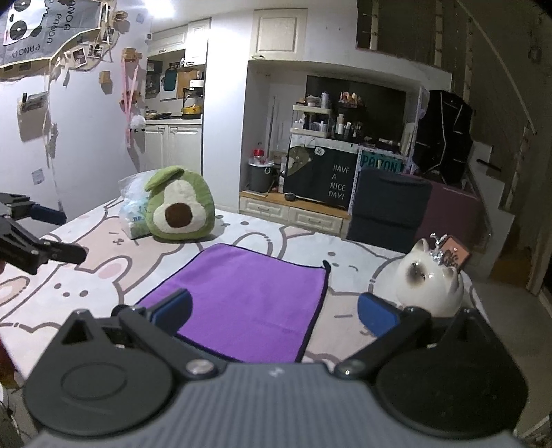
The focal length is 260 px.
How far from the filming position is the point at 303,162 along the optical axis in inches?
86.11

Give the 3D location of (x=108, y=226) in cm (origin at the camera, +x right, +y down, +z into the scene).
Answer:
(-49.0, -2.2, 63.6)

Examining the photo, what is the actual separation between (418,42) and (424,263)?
6.495 ft

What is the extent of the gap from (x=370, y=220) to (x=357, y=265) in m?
0.729

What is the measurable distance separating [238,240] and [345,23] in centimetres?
191.6

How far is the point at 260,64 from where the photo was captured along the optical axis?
191.6cm

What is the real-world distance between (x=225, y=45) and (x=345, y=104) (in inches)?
47.09

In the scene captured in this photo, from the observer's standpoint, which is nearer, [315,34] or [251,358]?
[251,358]

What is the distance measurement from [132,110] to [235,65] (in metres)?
1.240

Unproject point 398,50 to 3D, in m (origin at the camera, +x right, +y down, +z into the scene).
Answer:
(0.950, -1.425, 1.438)

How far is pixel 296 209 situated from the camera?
89.55 inches

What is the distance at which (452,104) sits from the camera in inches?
55.14

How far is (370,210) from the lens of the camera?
121.5cm

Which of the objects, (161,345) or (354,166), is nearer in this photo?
(161,345)

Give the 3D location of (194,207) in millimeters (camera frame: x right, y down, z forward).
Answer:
(-195, -64, 595)

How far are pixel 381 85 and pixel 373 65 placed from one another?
463 mm

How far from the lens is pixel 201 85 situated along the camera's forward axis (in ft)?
6.980

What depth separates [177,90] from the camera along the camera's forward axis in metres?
2.617

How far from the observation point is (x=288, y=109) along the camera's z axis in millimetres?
2341

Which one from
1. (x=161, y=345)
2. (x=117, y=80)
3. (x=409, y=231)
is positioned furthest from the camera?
(x=409, y=231)

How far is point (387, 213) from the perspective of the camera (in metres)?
1.198

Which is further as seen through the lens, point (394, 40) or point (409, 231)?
point (394, 40)

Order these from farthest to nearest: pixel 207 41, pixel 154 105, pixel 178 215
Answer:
pixel 154 105, pixel 207 41, pixel 178 215
